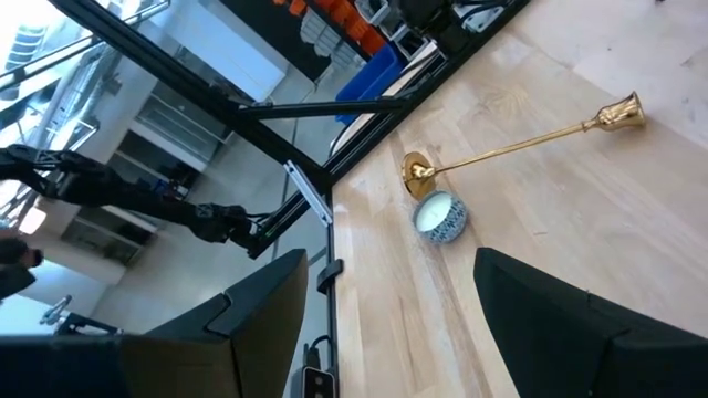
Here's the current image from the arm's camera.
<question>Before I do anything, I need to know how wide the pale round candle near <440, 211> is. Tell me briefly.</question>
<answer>The physical width of the pale round candle near <440, 211> comes out to 62mm.</answer>
